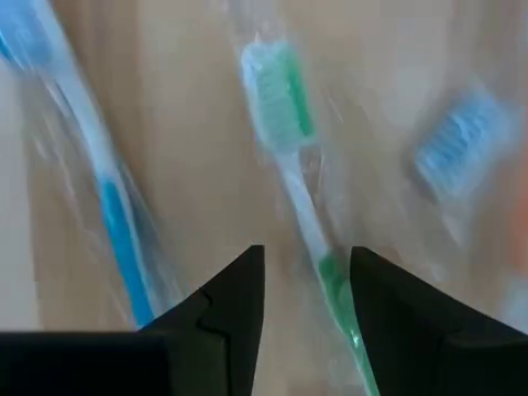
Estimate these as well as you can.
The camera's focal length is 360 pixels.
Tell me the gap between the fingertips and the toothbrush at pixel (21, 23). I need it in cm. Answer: 11.1 cm.
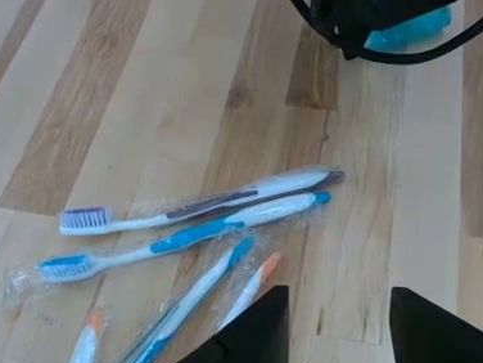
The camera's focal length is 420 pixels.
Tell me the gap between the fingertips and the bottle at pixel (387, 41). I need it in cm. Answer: 27.7 cm.
